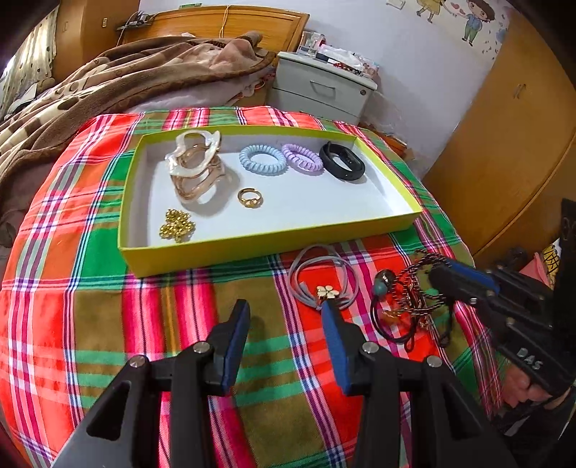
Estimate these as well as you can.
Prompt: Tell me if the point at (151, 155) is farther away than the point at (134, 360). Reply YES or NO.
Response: YES.

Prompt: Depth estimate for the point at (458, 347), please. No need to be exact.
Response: 159 millimeters.

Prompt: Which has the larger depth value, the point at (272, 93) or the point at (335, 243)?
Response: The point at (272, 93).

